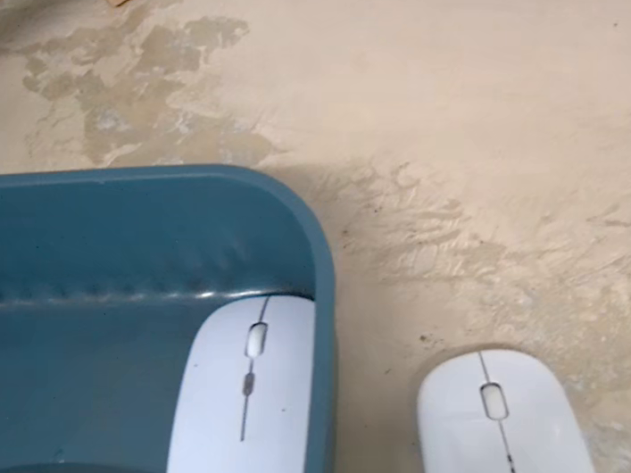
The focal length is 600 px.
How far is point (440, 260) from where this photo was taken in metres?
0.265

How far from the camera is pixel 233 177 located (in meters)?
0.225

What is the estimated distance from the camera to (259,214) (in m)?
0.233

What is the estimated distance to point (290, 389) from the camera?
0.222 metres

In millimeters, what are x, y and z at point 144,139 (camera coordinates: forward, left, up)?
(343, 85, 44)

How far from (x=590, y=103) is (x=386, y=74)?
4.19 inches

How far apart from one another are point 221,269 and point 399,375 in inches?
3.38

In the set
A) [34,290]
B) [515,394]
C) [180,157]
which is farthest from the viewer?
[180,157]

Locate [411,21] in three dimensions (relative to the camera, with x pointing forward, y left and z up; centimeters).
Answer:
(34.6, -5.6, 10.9)

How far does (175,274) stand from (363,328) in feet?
0.274

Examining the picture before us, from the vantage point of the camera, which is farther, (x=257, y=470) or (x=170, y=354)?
(x=170, y=354)

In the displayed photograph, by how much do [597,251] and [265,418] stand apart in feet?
0.507

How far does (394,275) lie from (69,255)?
135 millimetres

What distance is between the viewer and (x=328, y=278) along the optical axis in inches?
7.80

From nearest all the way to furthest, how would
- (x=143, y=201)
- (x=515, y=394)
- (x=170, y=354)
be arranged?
(x=515, y=394) → (x=143, y=201) → (x=170, y=354)

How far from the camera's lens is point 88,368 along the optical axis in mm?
276

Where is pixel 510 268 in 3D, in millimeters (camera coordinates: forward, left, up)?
(254, -86, -13)

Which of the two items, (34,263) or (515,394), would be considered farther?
(34,263)

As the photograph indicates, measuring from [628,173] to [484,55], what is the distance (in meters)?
0.099

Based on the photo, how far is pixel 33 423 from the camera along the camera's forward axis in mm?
268

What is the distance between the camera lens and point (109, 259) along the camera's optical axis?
27.2cm

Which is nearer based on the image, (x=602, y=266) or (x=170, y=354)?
(x=602, y=266)

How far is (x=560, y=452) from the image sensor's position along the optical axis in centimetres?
18.6
